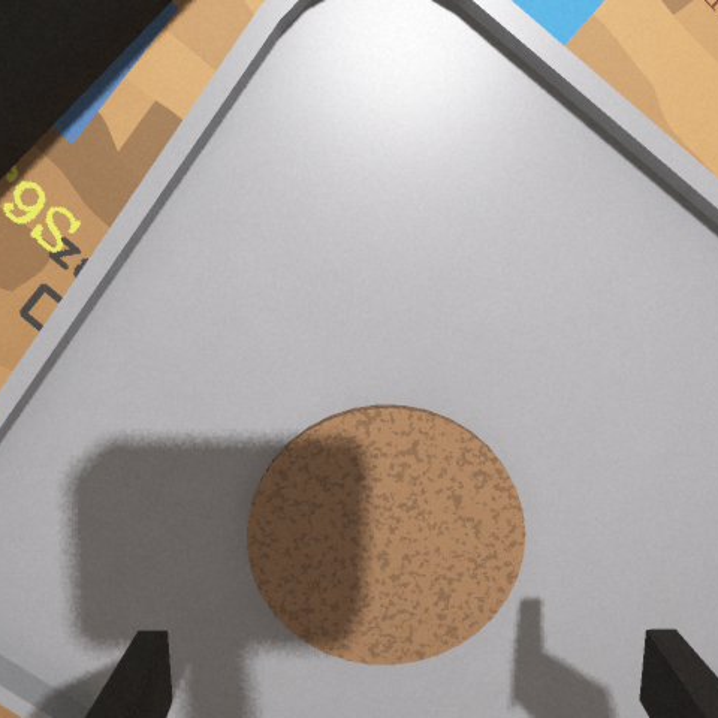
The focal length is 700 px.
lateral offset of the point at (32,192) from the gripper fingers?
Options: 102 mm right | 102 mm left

102 mm left

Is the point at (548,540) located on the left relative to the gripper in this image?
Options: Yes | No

No

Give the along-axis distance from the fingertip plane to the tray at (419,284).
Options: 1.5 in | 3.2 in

3.2 in

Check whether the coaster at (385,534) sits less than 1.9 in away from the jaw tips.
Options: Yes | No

No

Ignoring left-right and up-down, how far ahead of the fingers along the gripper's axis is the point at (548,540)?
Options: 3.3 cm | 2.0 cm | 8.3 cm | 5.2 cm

8.3 cm

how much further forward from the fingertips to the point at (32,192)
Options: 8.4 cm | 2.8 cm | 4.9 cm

8.4 cm

